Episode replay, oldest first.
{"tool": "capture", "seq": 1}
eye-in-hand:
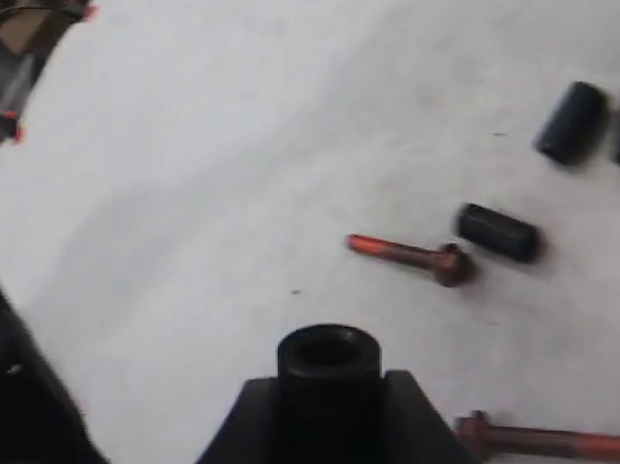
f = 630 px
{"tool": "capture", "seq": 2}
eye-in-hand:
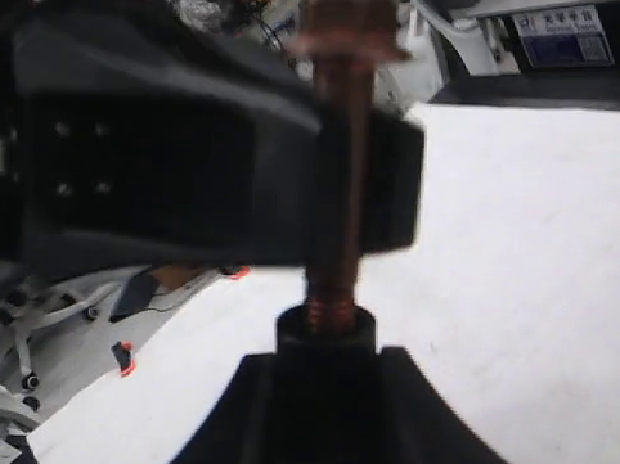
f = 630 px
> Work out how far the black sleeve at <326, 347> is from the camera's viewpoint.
Somewhere near 103 mm.
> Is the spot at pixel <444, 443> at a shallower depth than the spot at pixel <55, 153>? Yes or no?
yes
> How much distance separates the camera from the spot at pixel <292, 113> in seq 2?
About 107 mm from the camera.
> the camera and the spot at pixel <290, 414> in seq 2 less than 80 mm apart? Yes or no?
no
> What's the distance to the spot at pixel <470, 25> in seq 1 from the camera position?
Close to 336 mm.
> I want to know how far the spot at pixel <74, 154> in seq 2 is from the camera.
It's about 141 mm away.
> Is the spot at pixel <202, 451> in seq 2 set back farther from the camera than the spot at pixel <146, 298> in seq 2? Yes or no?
no
